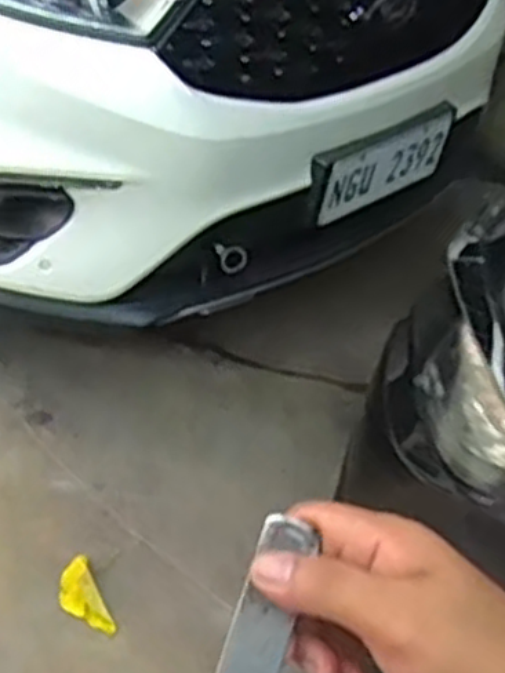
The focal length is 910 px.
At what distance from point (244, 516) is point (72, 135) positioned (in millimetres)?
823

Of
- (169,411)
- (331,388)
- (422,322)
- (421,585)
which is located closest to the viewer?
(421,585)

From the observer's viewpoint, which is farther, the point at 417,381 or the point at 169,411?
the point at 169,411

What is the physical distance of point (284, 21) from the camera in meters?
1.81

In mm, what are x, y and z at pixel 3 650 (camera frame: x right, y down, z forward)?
(-456, 576, 1568)

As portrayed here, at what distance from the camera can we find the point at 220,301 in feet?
6.37

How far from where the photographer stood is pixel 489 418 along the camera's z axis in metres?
1.20

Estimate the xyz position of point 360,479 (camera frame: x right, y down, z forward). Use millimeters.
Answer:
(169, 229, 1457)

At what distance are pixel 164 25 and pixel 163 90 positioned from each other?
0.11 meters

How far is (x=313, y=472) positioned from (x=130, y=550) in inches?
18.36

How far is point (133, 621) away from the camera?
1684 mm

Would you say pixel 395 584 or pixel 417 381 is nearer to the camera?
pixel 395 584

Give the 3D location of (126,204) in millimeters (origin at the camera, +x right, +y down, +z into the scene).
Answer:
(-234, -233, 1712)

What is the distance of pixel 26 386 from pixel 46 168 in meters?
0.66

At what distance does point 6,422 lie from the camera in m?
2.09

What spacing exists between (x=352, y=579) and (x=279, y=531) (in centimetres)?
3.6

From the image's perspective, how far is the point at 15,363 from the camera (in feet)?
7.23

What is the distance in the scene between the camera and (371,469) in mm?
1432

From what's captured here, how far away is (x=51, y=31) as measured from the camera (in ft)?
5.41

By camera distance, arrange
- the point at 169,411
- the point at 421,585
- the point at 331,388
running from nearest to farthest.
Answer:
1. the point at 421,585
2. the point at 169,411
3. the point at 331,388

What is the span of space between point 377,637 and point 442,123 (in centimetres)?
189.1

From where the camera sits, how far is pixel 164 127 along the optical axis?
1710mm
